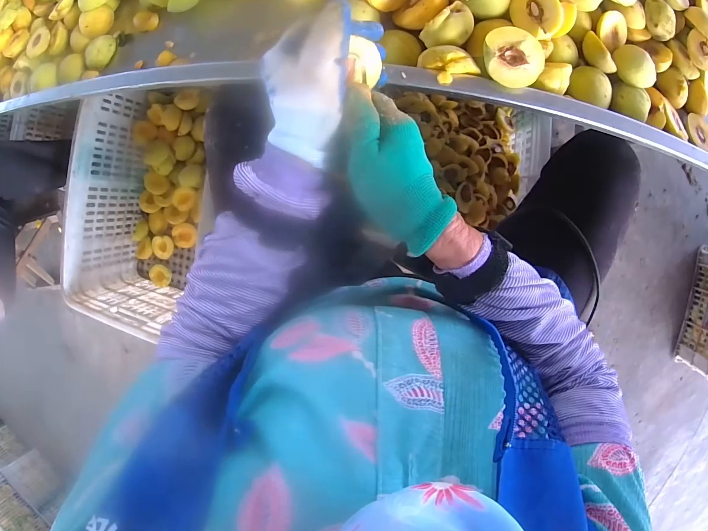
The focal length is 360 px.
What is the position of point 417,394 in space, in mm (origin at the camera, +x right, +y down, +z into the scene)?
(41, 81, 217)

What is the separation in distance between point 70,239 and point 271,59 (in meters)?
0.642

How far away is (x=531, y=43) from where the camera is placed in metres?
0.257

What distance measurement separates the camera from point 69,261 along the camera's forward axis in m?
0.583

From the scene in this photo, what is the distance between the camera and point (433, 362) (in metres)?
0.235

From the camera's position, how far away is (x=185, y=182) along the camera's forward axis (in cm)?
73.6

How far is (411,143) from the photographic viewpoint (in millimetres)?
246

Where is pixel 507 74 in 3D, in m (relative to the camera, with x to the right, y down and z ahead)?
(0.145, -0.172, 0.279)

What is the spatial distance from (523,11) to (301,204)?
300mm

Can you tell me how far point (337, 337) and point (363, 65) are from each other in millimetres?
201

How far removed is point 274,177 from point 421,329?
151 mm

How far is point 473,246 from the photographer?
247 millimetres

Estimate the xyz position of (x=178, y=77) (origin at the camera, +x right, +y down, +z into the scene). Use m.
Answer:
(-0.207, -0.225, 0.356)

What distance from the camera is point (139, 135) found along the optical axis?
2.217ft

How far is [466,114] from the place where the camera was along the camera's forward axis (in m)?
0.575

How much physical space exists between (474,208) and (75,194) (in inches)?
29.86

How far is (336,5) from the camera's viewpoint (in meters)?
0.201
